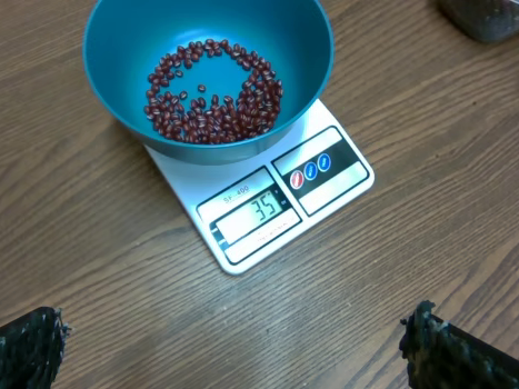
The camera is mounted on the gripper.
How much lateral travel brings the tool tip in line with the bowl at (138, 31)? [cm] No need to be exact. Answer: 8 cm to the left.
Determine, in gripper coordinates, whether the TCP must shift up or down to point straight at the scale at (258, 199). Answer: Down.
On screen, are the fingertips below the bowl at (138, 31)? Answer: Yes.
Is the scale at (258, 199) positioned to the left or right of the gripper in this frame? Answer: Right.
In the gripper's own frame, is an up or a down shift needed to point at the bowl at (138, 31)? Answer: Up.
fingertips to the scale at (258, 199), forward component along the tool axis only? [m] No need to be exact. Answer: 0.19 m.
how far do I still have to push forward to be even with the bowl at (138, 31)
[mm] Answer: 243 mm.
